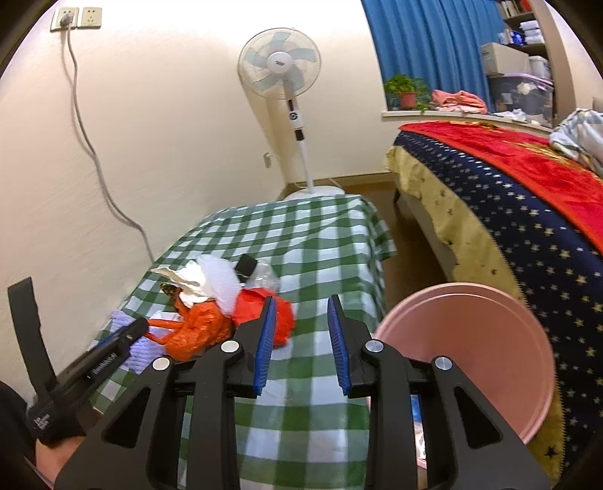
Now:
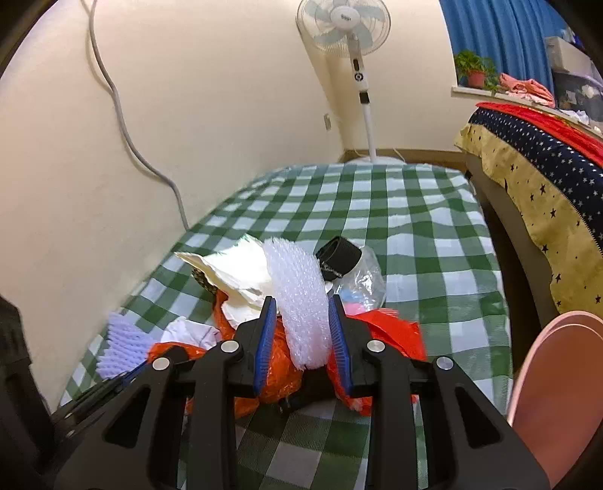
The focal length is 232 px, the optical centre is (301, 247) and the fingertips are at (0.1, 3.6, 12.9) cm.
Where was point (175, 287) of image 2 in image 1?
[149, 300]
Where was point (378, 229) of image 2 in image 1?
[282, 249]
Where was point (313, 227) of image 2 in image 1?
[240, 252]
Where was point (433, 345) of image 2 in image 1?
[303, 314]
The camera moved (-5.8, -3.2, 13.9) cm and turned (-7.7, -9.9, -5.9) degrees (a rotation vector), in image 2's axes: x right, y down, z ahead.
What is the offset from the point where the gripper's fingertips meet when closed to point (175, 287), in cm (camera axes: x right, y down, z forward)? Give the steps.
In image 1: (149, 300)
Lens distortion: too large to triangulate
Depth by eye ≈ 27.3 cm
Right of the camera ≈ -16.8 cm
Down from the camera ≈ 5.3 cm
From the fingertips = (right, down, depth) - fingertips = (-16.8, 5.3, 27.3) - (0.1, 3.6, 12.9) = (-16.9, 1.7, 14.4) cm
Would closing now pinch that exact spot? no
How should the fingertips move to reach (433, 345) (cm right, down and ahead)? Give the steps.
In image 1: (303, 314)
Lens distortion: too large to triangulate
Depth by eye ≈ 15.2 cm
Right of the camera ≈ 10.6 cm
Down from the camera ≈ 7.8 cm
From the fingertips = (right, down, depth) - fingertips = (10.6, 7.8, 15.2) - (0.1, 3.6, 12.9) = (10.5, 4.2, 2.3) cm
Would closing now pinch that exact spot? no
